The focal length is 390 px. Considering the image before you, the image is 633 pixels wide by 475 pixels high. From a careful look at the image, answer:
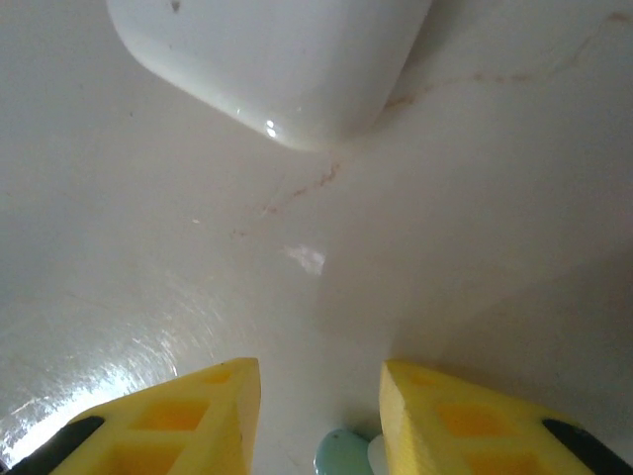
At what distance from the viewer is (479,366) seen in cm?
8.2

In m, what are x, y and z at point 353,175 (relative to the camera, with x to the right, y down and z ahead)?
(0.008, -0.013, 0.080)

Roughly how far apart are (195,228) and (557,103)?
88 millimetres

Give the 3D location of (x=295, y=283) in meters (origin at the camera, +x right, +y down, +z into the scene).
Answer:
(-0.005, 0.012, 0.098)

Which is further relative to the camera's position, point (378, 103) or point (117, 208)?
point (117, 208)

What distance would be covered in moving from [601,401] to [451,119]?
0.060 m

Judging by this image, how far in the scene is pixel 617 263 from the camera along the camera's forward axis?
63 millimetres

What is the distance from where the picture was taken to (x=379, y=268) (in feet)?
0.279

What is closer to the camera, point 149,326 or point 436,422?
point 436,422

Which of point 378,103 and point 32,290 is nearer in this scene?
point 378,103

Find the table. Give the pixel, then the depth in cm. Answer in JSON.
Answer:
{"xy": [148, 247], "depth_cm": 12.1}

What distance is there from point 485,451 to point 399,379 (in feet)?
0.075

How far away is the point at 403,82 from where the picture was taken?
0.228 feet

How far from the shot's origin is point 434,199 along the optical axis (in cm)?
7.4

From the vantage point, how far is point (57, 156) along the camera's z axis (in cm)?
12.8

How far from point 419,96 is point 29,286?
18.8 centimetres

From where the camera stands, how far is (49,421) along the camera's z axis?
227mm

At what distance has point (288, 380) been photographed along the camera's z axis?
0.369 ft
